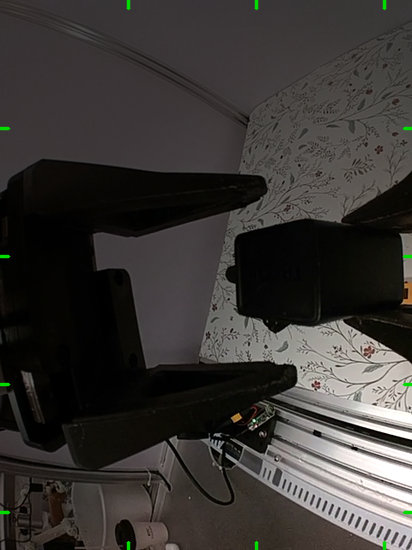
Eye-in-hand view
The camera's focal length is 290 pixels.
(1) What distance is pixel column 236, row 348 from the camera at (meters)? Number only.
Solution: 0.543
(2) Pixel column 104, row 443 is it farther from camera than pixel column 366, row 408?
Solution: No
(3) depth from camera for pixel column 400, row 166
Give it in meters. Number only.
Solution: 0.347
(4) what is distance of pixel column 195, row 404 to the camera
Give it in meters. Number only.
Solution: 0.082
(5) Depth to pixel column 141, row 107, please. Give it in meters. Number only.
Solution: 0.650
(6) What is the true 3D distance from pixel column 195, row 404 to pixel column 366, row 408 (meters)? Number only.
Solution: 0.328
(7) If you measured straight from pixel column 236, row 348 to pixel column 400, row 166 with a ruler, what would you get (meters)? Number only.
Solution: 0.424
